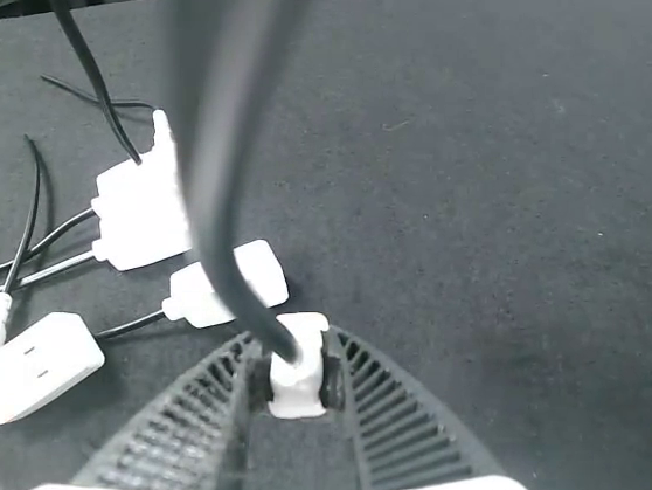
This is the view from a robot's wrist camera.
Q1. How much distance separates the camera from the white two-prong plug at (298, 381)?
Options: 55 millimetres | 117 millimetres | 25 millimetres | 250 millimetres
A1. 117 millimetres

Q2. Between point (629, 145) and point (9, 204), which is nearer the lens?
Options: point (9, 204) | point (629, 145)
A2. point (629, 145)

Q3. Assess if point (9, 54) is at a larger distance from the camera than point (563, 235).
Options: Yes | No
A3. Yes

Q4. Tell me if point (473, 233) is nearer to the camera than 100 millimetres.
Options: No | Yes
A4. No

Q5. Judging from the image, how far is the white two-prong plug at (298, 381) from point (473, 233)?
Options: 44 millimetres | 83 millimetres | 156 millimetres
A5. 156 millimetres

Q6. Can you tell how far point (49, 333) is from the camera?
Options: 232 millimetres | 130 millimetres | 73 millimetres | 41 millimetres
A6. 232 millimetres

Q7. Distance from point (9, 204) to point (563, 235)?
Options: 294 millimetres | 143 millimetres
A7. 294 millimetres

